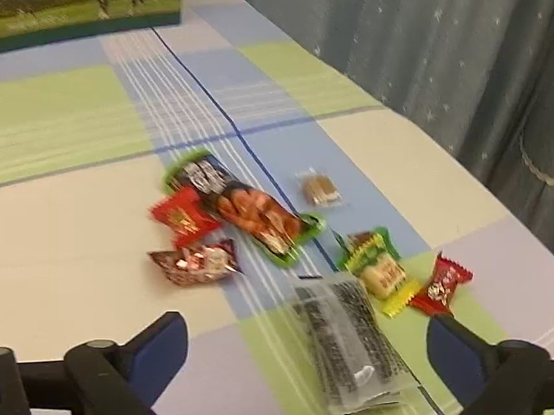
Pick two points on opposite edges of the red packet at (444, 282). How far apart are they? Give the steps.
Actual size ≈ 3.8 cm
Edge pixels: (426, 313), (457, 262)
Size in the image = √((457 − 426)² + (313 − 262)²) = 60 px
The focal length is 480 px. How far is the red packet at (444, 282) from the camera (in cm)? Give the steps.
Depth = focal length × actual size ÷ size in the image = 480 × 3.8 ÷ 60 = 30.4 cm
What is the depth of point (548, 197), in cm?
123.1
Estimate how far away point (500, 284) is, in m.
0.317
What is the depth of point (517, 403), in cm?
7.2
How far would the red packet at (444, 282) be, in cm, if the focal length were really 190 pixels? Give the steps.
Depth = focal length × actual size ÷ size in the image = 190 × 3.8 ÷ 60 = 12.0 cm
